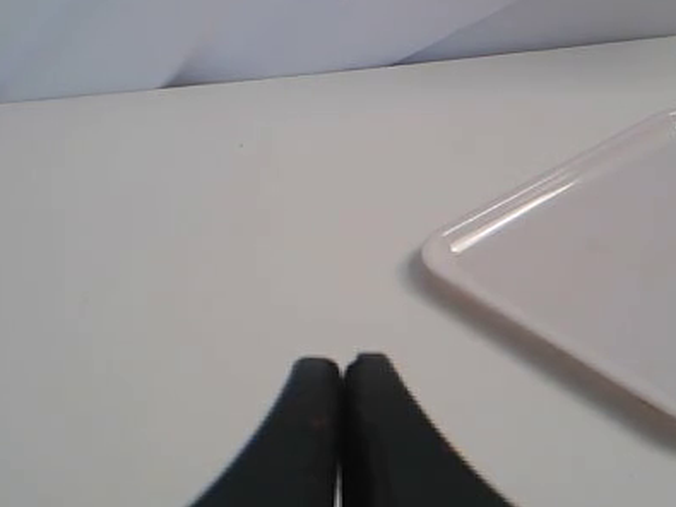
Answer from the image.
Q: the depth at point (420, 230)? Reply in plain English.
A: 18.6 inches, roughly.
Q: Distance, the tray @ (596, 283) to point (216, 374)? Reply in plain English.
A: Somewhere around 7.5 inches.
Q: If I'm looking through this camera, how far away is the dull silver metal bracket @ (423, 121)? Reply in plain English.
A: The camera can't see the dull silver metal bracket from here.
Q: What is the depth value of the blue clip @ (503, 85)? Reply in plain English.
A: I don't see the blue clip anywhere in the frame.
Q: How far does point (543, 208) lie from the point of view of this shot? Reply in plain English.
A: Estimated at 18.8 inches.
